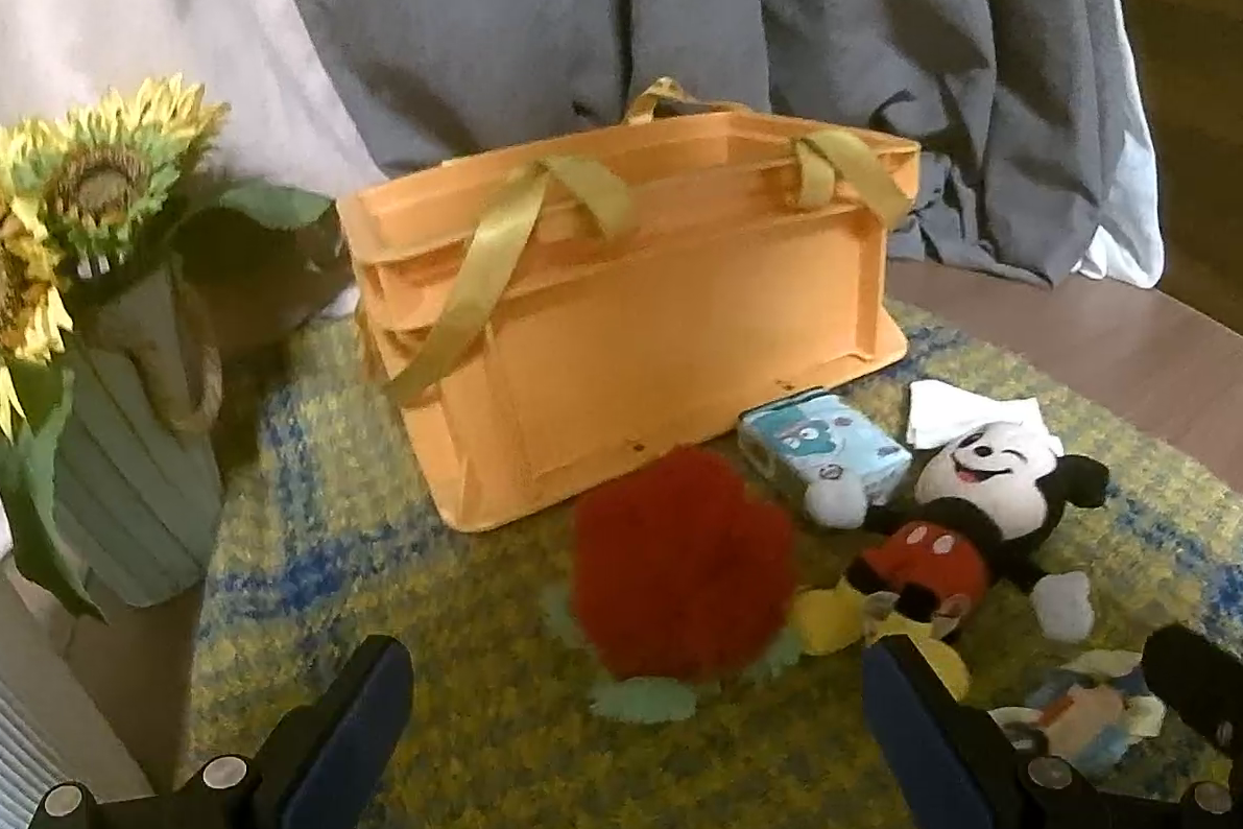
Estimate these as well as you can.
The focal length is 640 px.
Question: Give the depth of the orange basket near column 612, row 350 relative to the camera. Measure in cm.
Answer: Its depth is about 28.4 centimeters.

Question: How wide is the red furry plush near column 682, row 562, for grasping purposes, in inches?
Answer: That'd be about 2.8 inches.

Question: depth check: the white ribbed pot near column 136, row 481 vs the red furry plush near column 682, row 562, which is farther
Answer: The white ribbed pot is more distant.

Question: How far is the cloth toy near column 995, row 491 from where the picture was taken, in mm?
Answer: The camera is 218 millimeters from the cloth toy near column 995, row 491.

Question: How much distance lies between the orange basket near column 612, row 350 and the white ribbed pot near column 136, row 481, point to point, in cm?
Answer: Approximately 24.6 centimeters.

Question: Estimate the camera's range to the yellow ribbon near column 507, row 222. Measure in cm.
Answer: The camera is 21.6 centimeters from the yellow ribbon near column 507, row 222.

